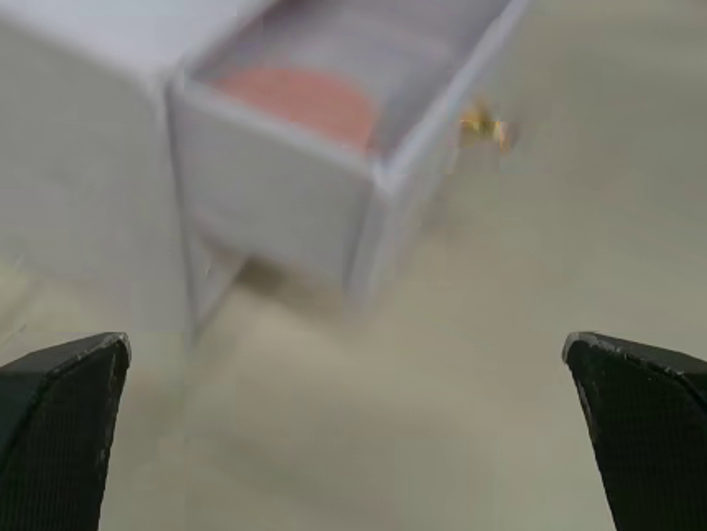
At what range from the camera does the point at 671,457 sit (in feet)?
0.26

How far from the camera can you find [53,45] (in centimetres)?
17.1

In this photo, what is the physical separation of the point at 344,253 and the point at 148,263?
0.255ft

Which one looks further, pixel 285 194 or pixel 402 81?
pixel 402 81

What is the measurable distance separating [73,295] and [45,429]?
0.702 ft

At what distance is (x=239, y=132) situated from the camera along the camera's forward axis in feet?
0.57

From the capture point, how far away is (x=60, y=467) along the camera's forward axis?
2.73 inches

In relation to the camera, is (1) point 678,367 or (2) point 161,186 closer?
(1) point 678,367

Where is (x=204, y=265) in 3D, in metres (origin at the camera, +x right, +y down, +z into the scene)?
(-0.057, 0.000, 0.243)

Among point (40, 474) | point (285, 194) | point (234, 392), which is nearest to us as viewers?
point (40, 474)

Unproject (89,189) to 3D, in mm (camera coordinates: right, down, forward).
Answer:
(-86, -25, 206)

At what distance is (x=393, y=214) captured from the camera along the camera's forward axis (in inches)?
7.21

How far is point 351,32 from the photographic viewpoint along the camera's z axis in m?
0.29

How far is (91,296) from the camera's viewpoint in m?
0.26

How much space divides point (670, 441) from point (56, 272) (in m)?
0.24

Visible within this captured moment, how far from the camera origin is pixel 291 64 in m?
0.26

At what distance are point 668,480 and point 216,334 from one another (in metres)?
0.21

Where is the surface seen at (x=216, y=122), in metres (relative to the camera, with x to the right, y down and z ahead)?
(-0.037, -0.038, 0.174)

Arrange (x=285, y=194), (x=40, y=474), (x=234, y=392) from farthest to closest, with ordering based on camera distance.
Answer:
(x=234, y=392) > (x=285, y=194) > (x=40, y=474)

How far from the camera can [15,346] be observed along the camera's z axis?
0.827 feet

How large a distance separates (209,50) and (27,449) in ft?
0.51

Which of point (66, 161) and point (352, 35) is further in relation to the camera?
point (352, 35)

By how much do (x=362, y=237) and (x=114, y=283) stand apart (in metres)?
0.11
